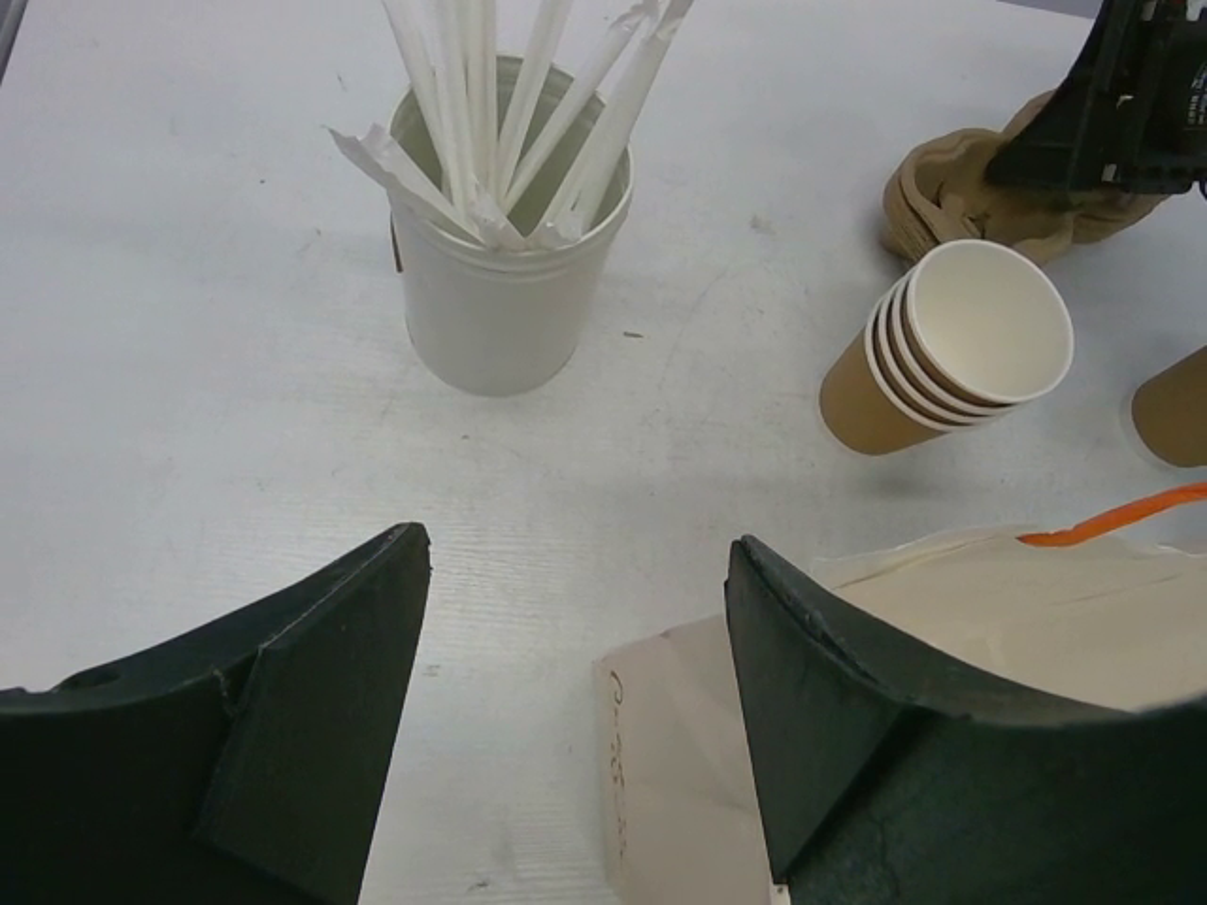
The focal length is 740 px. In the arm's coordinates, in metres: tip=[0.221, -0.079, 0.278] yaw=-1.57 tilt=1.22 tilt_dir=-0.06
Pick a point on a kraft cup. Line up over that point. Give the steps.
Kraft cup: pixel (987, 319)
Spot straight below the gripper: (501, 650)
Gap right in the image: about 0.233 m
Gap up in the image: about 0.163 m
Image right, in the arm's axes = (cos(yaw), sin(yaw)) = (cos(-1.57), sin(-1.57)) = (0.001, -1.000)
Image up, in the arm's axes = (-sin(yaw), cos(yaw)) = (1.000, 0.001)
Move = gap right * image right + gap up * image up = 0.233 * (0.001, -1.000) + 0.163 * (1.000, 0.001) = (0.163, -0.233) m
Target = tip + move = (0.221, -0.079) + (0.163, -0.233) = (0.384, -0.312) m
Distance to move = sqrt(0.163^2 + (-0.233)^2) = 0.284 m
Lined up already (within 0.02 m)? 0.284 >= 0.02, so no
